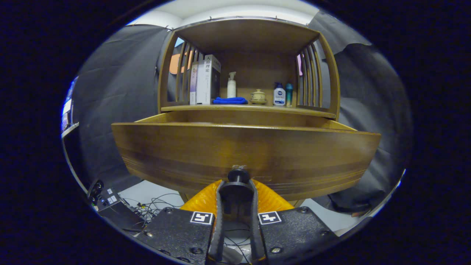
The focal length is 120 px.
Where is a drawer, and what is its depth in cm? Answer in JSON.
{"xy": [303, 153], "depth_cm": 12.8}
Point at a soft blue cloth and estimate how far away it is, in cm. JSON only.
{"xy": [233, 100], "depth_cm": 48.6}
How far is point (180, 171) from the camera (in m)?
0.153
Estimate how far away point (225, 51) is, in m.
0.524
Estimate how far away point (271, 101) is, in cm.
60.7
